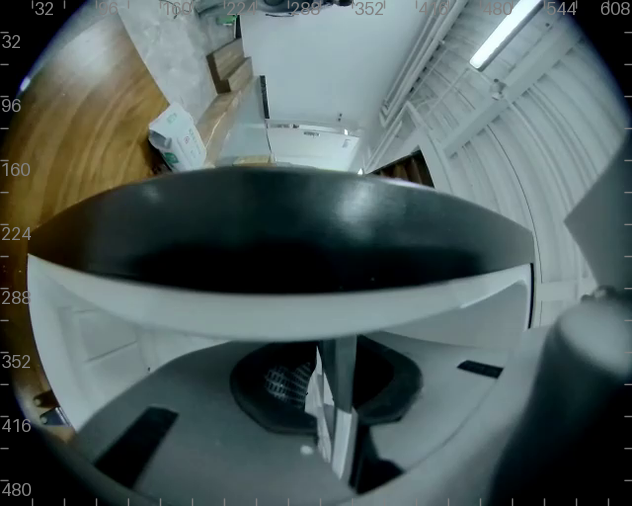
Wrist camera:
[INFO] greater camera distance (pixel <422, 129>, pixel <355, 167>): pixel <355, 167>
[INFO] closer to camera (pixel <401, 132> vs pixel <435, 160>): pixel <435, 160>
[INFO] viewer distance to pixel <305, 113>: 2.30 m
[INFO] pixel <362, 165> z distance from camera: 3.42 m
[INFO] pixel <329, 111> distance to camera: 2.27 m
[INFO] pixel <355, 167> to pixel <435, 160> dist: 2.77 m
